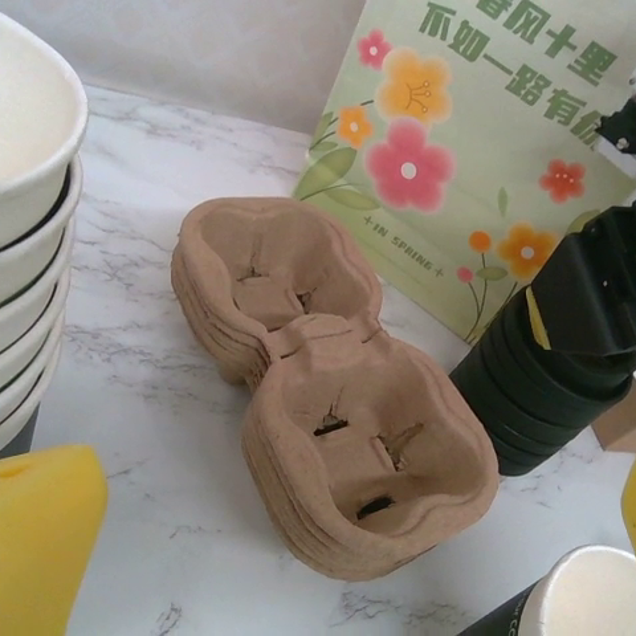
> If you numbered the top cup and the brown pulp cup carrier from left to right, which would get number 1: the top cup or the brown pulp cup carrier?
The top cup
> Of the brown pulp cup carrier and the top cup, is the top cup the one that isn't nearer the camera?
No
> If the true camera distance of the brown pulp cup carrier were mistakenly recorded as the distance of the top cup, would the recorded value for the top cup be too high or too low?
Too high
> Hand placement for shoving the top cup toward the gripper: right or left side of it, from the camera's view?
Left
